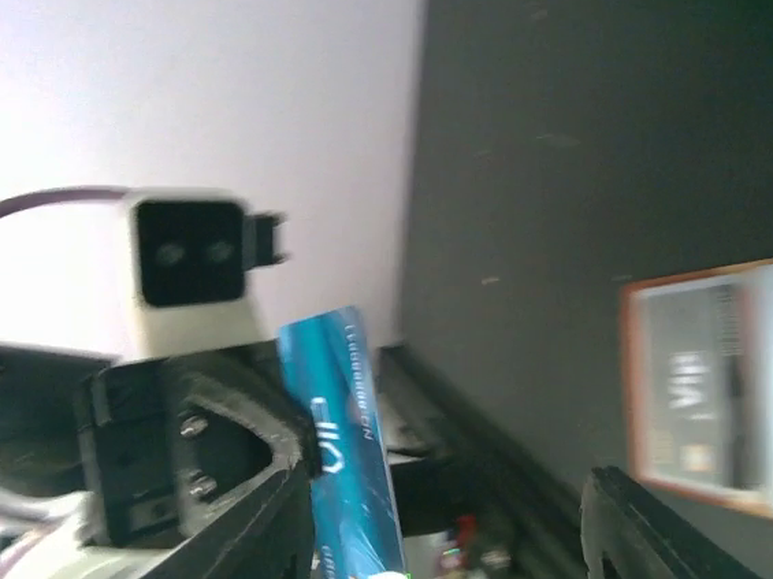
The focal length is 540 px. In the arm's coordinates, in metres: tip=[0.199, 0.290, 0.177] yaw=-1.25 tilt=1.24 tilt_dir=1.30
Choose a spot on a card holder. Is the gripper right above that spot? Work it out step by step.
Card holder: at (766, 377)
Going straight down, the gripper lands: right of the image
Gap right in the image ≈ -0.059 m
Gap up in the image ≈ 0.019 m
Image right, in the arm's axes = (cos(yaw), sin(yaw)) = (cos(-1.25), sin(-1.25)) = (0.315, -0.949)
Image up, in the arm's axes = (-sin(yaw), cos(yaw)) = (0.949, 0.315)
Move = gap right · image right + gap up · image up = -0.059 · (0.315, -0.949) + 0.019 · (0.949, 0.315) = (-0.001, 0.062) m
New position = tip + move = (0.199, 0.290) + (-0.001, 0.062) = (0.198, 0.352) m
Length of the move = √((-0.001)² + 0.062²) = 0.062 m
Lined up (within 0.02 m)? 0.062 ≥ 0.02, so no
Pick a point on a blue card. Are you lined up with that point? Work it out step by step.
Blue card: at (349, 459)
Going straight down, the gripper lands: right of the image
Gap right in the image ≈ -0.046 m
Gap up in the image ≈ 0.000 m
Image right, in the arm's axes = (cos(yaw), sin(yaw)) = (cos(-1.25), sin(-1.25)) = (0.315, -0.949)
Image up, in the arm's axes = (-sin(yaw), cos(yaw)) = (0.949, 0.315)
Move = gap right · image right + gap up · image up = -0.046 · (0.315, -0.949) + 0.000 · (0.949, 0.315) = (-0.014, 0.044) m
New position = tip + move = (0.199, 0.290) + (-0.014, 0.044) = (0.185, 0.334) m
Length of the move = √((-0.014)² + 0.044²) = 0.046 m
Lined up (within 0.02 m)? 0.046 ≥ 0.02, so no
